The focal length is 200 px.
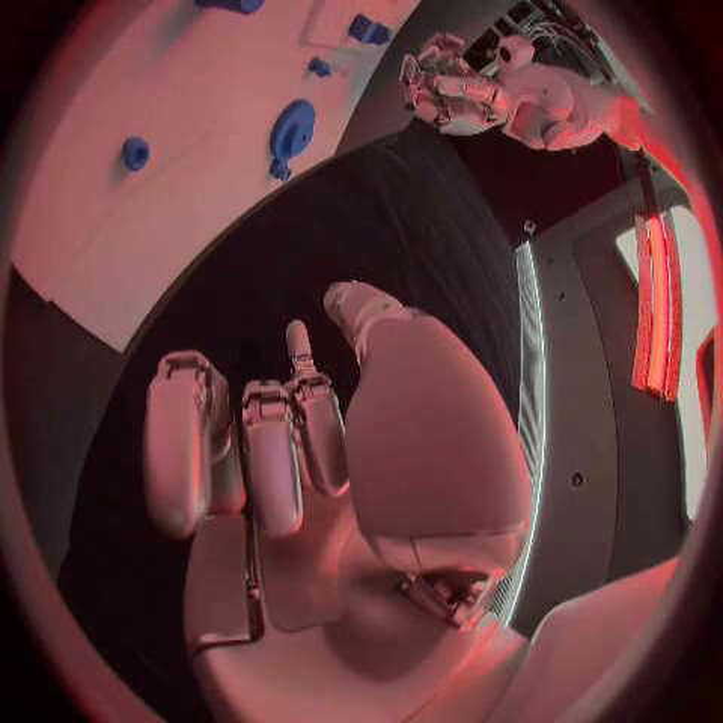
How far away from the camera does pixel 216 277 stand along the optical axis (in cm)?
19.9

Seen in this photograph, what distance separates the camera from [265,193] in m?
0.212

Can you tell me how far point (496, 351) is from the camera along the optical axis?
1.286 m

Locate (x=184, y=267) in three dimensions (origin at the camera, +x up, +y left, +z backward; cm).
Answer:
(7.6, 17.7, -15.6)

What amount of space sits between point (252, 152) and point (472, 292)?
1.276 meters

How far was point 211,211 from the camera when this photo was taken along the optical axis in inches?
5.78

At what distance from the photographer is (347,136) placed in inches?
10.91

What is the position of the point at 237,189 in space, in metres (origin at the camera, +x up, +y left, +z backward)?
(0.141, 0.123, -0.160)

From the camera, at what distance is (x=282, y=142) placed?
0.154 metres

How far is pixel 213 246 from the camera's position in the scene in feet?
0.601

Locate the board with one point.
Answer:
(166, 167)

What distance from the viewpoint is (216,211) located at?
15.3cm
